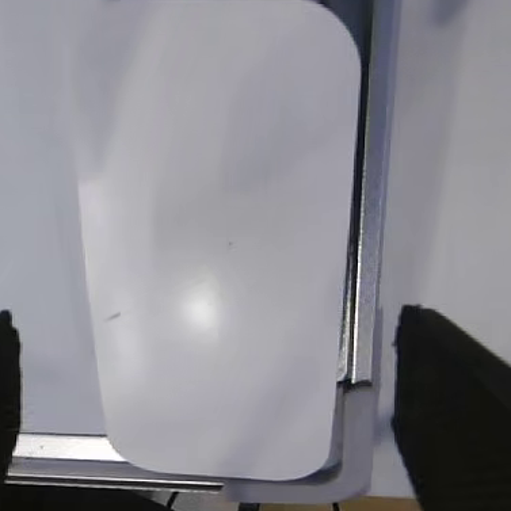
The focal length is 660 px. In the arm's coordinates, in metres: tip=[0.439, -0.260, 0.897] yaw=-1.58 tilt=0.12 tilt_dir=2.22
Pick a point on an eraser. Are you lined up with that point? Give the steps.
Eraser: pixel (216, 229)
Where the gripper would land: (217, 236)
Offset right in the picture ≈ -0.001 m
Offset up in the picture ≈ 0.001 m
Picture right, in the arm's axes = (cos(yaw), sin(yaw)) = (cos(-1.58), sin(-1.58)) = (-0.009, -1.000)
Picture up, in the arm's axes = (-sin(yaw), cos(yaw)) = (1.000, -0.009)
Move = offset right * picture right + offset up * picture up = -0.001 * (-0.009, -1.000) + 0.001 * (1.000, -0.009) = (0.001, 0.001) m
New position = tip + move = (0.439, -0.260) + (0.001, 0.001) = (0.440, -0.259) m
Length of the move = sqrt(0.001^2 + 0.001^2) = 0.001 m
Lined up (within 0.02 m)? 0.001 < 0.02, so yes
